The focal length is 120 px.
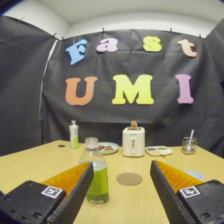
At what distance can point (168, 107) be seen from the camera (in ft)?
2.839

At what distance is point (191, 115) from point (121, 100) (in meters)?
0.616

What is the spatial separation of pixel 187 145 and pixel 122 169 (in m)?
0.437

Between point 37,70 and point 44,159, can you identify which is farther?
point 37,70

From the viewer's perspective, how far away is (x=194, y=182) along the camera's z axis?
0.067 m

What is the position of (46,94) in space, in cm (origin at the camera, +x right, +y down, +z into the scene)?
(-65.9, -20.8, 102.8)

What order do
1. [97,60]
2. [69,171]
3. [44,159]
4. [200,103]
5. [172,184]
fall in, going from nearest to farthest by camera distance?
[172,184]
[69,171]
[44,159]
[200,103]
[97,60]

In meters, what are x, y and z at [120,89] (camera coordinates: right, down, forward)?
(0.065, -0.215, 0.973)

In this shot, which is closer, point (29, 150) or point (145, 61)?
point (29, 150)

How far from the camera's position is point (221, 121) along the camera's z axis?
27.39 inches

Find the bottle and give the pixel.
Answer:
(95, 174)

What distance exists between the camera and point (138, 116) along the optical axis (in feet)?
2.996

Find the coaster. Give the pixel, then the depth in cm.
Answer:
(129, 179), 34.1 cm

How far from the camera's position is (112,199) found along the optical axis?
0.224 metres

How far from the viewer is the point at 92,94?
3.314 ft

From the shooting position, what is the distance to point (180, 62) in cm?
85.2

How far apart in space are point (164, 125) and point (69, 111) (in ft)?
2.692

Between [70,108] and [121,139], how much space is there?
54.7 cm

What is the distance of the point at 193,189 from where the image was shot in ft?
0.171
